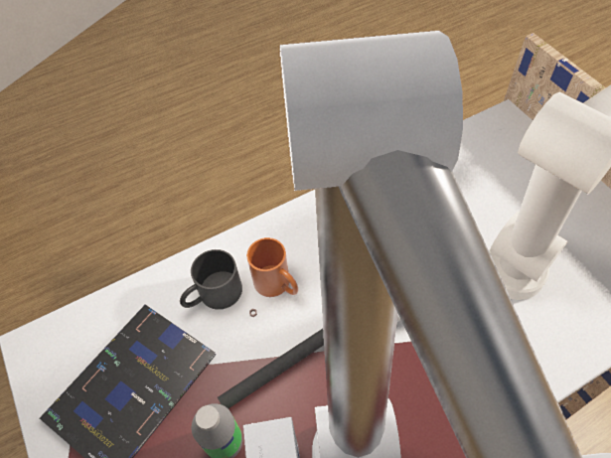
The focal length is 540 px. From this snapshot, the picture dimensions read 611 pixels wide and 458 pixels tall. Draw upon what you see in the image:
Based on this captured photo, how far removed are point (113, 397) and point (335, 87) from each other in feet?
2.41

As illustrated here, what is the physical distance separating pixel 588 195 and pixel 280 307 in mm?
646

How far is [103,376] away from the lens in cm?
89.2

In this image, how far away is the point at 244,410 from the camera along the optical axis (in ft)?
2.82

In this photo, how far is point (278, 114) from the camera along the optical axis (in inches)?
101.26

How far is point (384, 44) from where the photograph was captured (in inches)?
12.82

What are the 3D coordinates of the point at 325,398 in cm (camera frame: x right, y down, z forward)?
(3.2, 27.0, 86.5)

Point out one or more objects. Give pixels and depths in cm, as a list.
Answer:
- bottle (217, 432): 73.5 cm
- book (127, 389): 87.7 cm
- mug (214, 275): 99.6 cm

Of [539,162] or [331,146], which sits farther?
[539,162]

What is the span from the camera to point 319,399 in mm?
865

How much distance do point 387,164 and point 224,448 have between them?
58.2 centimetres

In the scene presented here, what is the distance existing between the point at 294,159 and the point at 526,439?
22.5 cm

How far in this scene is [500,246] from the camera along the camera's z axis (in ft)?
2.92

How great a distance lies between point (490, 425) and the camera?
1.117ft

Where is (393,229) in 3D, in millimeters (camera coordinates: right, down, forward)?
(54, 0, 333)

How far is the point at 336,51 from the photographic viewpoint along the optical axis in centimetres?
32.4

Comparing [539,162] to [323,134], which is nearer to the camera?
[323,134]
